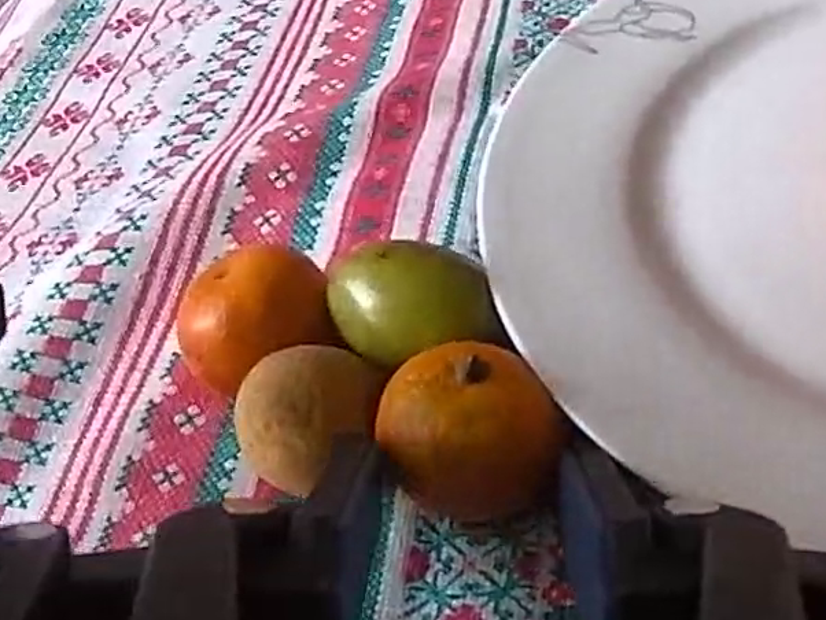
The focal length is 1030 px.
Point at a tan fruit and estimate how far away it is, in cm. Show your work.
Position in the image: (306, 398)
Edges: (248, 463), (355, 354)
Apparent span = √((355 - 248)² + (463 - 354)²) = 153 px
Actual span ≈ 2.7 cm
Depth = focal length · actual span / apparent span = 1030 · 2.7 / 153 = 18.2 cm
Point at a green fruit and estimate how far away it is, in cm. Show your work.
Position in the image: (397, 298)
Edges: (334, 319), (485, 277)
Apparent span = √((485 - 334)² + (319 - 277)²) = 157 px
Actual span ≈ 2.9 cm
Depth = focal length · actual span / apparent span = 1030 · 2.9 / 157 = 19.0 cm
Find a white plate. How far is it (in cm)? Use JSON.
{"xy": [694, 206], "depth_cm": 20.6}
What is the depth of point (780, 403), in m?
0.160
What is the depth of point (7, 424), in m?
0.211
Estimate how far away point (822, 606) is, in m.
0.086
